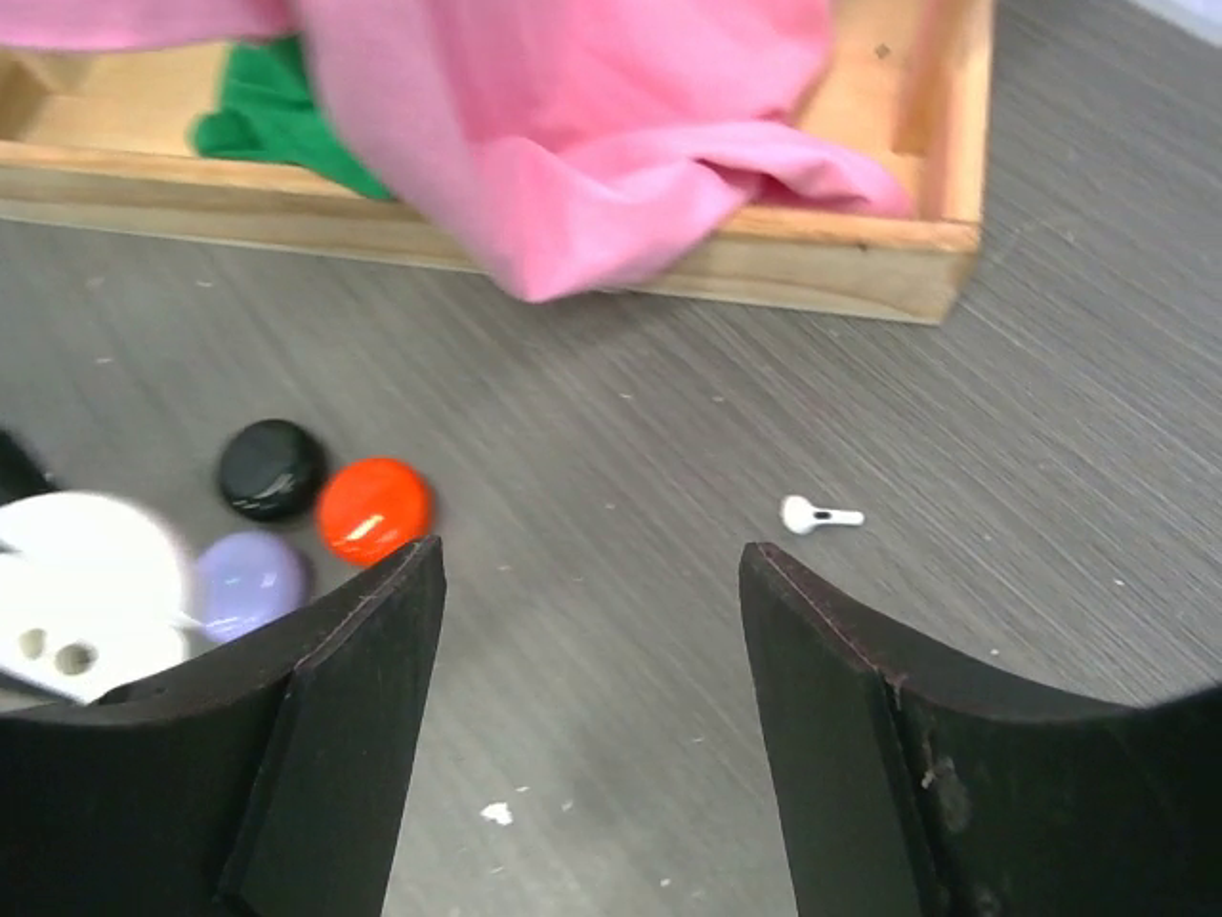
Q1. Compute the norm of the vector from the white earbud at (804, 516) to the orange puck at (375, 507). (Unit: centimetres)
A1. 18.0

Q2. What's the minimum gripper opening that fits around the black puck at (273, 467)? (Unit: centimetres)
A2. 4.7

